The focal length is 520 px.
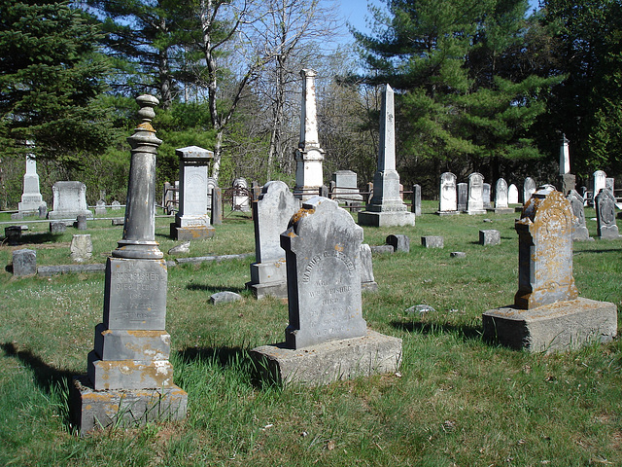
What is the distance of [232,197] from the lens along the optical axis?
2195 cm

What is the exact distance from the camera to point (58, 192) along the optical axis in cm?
1917

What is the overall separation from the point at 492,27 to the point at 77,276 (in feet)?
107

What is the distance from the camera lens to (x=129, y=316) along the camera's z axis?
3771 millimetres

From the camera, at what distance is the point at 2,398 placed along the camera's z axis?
3709 mm

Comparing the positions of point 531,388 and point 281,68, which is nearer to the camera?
point 531,388

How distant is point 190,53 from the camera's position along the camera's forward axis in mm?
25812

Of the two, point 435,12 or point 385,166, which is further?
point 435,12

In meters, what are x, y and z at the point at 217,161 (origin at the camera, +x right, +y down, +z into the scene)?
(-4.90, -3.73, 27.03)

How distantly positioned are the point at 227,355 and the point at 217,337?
0.76 metres

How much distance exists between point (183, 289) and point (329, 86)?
1237 inches

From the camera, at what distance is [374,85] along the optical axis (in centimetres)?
3538

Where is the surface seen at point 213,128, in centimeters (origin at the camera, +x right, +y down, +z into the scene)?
(-510, -545, 2703)

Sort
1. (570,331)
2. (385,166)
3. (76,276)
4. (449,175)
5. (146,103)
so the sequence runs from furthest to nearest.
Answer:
(449,175)
(385,166)
(76,276)
(570,331)
(146,103)

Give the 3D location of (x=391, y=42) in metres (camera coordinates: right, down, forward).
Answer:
(5.33, -12.70, 34.44)

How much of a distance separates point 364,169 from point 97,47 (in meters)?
28.8

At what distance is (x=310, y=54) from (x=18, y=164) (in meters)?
17.0

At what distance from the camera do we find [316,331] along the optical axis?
14.6ft

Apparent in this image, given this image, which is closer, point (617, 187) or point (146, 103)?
point (146, 103)

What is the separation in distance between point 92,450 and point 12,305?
4.79 m

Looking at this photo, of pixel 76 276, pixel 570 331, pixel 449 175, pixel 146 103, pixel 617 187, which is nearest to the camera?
pixel 146 103

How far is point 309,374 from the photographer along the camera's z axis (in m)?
4.14

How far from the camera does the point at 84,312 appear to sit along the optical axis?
667cm
